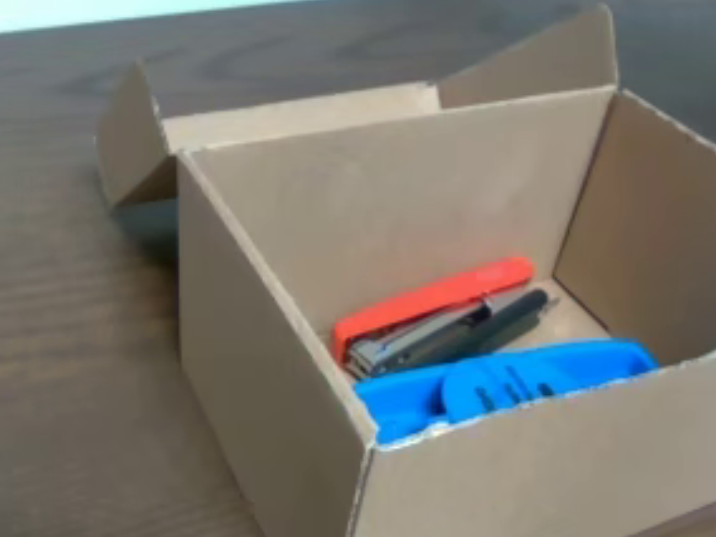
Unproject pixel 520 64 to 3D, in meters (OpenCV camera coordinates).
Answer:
(0.075, -0.096, 0.402)

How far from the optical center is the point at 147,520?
267 millimetres

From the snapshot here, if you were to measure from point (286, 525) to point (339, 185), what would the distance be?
0.129 m

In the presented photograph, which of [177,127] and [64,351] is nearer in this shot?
[64,351]

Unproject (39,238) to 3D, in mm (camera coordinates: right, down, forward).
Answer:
(-154, -15, 382)

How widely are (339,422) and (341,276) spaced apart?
15.4cm

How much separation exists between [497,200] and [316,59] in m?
0.268

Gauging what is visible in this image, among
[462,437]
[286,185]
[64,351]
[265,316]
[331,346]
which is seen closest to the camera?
[462,437]

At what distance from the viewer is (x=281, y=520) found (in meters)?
0.249

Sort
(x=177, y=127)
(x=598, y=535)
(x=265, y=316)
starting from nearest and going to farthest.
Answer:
(x=265, y=316) < (x=598, y=535) < (x=177, y=127)

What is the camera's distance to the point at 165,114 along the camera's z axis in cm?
49.3

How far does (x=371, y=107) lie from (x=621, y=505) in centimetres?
23.8

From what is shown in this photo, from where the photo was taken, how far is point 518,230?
0.375 metres

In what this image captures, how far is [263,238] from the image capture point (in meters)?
0.307

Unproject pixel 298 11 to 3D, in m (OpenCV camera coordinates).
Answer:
(-0.048, -0.202, 0.653)

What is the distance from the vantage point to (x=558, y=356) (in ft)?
1.047

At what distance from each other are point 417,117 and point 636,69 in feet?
1.243

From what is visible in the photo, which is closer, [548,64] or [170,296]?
[170,296]

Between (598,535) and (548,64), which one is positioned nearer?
(598,535)

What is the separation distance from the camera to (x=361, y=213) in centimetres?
32.5

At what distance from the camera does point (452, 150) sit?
329mm

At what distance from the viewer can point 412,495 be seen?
19.8cm

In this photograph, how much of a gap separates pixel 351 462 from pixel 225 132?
0.777 ft
